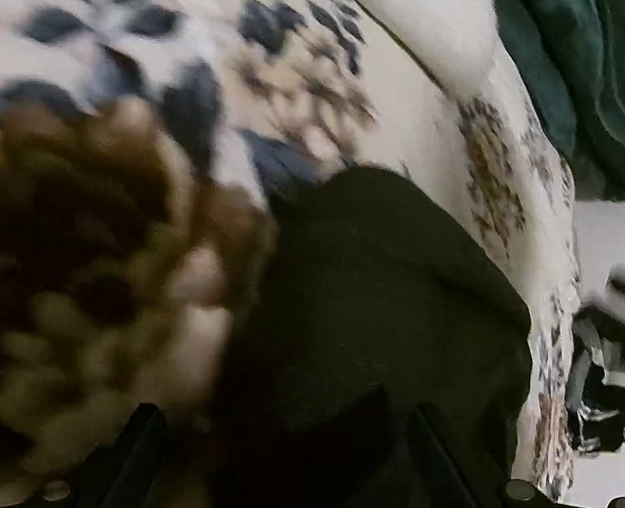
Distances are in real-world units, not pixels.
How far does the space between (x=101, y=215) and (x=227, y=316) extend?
0.061 metres

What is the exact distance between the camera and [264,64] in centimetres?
19.0

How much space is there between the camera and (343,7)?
0.259 m

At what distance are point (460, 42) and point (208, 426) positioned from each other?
0.351 meters

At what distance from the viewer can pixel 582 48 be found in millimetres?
563

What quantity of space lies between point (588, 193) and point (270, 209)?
39.69 inches

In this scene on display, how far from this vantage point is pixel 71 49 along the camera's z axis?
0.385 ft

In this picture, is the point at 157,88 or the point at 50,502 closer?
the point at 50,502

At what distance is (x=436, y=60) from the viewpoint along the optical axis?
32.4 cm

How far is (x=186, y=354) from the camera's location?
13.7 cm

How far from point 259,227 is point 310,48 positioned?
0.123m

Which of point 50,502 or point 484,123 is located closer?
point 50,502

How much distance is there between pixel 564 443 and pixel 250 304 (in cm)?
78.7

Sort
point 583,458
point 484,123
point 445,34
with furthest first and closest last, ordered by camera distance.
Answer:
point 583,458 → point 484,123 → point 445,34

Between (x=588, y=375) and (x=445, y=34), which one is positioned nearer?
(x=445, y=34)

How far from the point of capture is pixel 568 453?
0.639 meters

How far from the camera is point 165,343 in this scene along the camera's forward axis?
13.2 centimetres

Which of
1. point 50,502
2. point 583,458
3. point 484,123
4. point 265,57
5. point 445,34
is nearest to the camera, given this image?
point 50,502

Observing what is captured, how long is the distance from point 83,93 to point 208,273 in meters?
0.084

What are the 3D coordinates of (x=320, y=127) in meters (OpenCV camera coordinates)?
(0.005, -0.069, 0.214)

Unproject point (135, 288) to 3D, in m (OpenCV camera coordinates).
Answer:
(-0.059, 0.011, 0.127)

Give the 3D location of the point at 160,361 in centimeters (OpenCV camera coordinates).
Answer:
(-5.2, 3.6, 12.9)

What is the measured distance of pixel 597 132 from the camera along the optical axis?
665 millimetres
